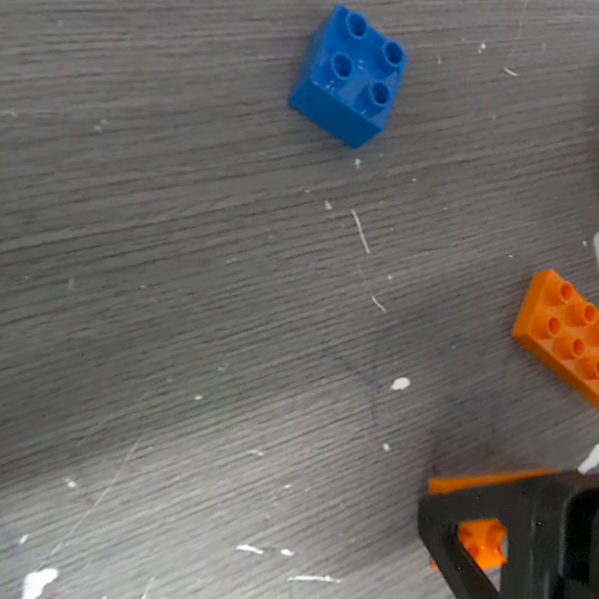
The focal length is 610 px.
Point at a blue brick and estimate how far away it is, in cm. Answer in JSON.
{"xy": [352, 70], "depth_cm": 20.8}
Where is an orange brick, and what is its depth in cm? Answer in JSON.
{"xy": [566, 333], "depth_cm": 26.3}
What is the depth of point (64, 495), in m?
0.18
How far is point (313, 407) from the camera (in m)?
0.22
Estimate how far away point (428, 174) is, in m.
0.25
